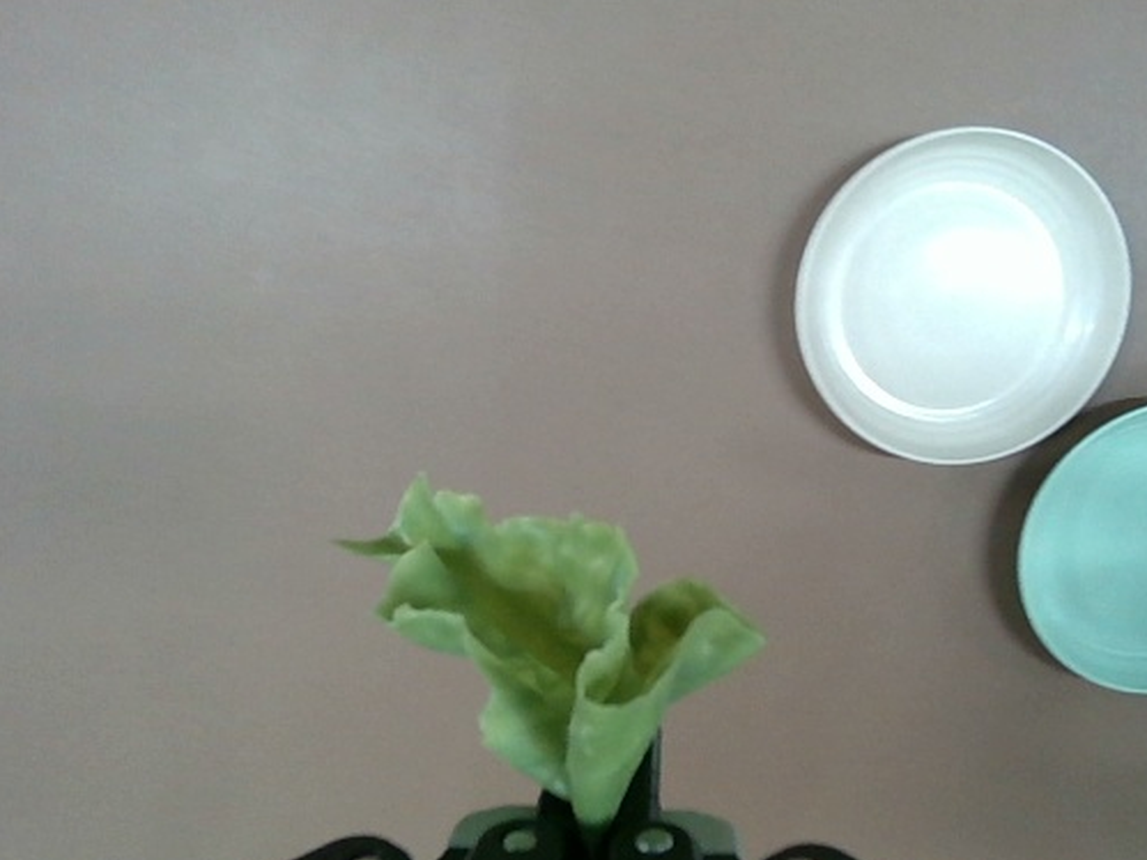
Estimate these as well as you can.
The beige plate — how wide is it in reality?
0.199 meters.
Estimate the camera's range to the lettuce.
0.140 meters.
